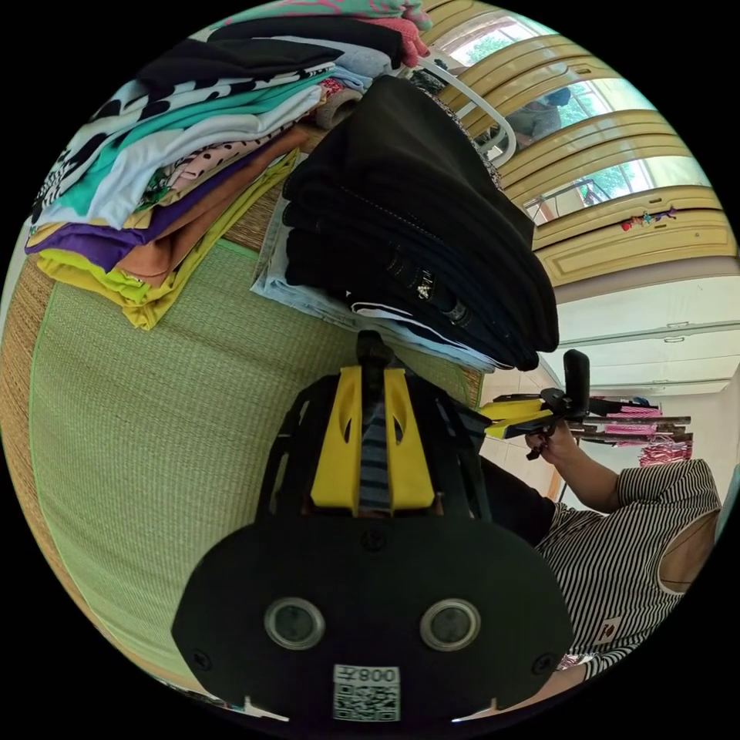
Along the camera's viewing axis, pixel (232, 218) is 242 mm out.
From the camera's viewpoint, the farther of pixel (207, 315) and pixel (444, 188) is pixel (207, 315).
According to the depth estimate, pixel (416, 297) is 226 mm from the camera.
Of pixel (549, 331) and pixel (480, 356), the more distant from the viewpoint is pixel (480, 356).
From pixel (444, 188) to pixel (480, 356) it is 324 mm.
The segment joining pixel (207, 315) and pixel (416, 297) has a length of 278 mm.
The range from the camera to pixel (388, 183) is 130 mm.
